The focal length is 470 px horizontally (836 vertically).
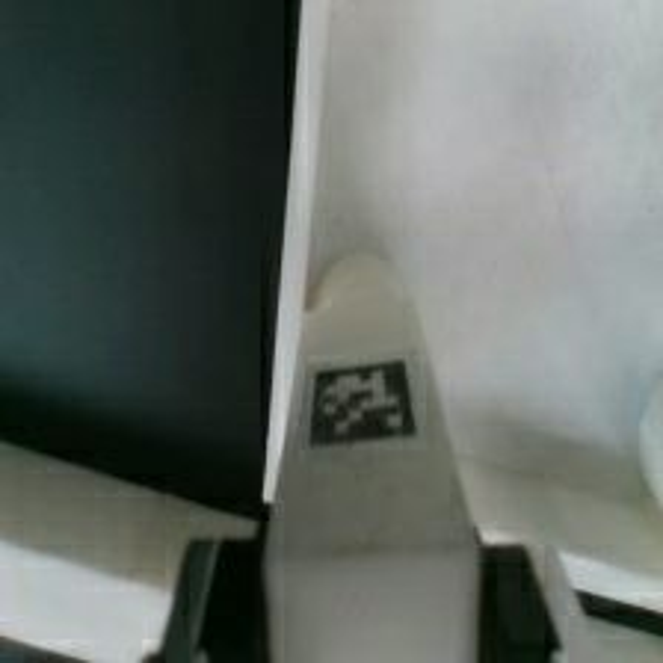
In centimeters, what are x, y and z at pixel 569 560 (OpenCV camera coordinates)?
(7.1, 4.0, 14.3)

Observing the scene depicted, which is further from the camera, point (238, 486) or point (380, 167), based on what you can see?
point (238, 486)

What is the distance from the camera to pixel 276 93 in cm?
14.5

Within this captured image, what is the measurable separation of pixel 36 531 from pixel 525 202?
16.4 cm

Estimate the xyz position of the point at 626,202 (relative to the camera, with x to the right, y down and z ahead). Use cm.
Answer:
(9.2, -2.2, 14.9)

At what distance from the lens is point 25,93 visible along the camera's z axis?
14.5 centimetres

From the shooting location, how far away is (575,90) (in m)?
0.143

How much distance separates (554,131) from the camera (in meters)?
0.145

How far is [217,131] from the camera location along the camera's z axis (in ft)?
0.482

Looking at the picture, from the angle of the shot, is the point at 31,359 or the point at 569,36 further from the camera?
the point at 31,359

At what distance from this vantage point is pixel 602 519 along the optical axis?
16.0cm

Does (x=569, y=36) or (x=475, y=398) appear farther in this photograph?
(x=475, y=398)

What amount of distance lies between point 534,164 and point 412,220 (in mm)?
39

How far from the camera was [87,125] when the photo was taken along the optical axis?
0.147 m

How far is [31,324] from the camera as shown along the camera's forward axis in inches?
6.27

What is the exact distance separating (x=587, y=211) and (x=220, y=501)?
137mm

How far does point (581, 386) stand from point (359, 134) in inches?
3.56

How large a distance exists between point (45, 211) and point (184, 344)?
0.163 feet

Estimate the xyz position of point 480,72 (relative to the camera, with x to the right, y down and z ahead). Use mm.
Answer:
(44, -43, 142)

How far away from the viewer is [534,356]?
15.9cm

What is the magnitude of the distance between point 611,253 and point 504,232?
35 mm
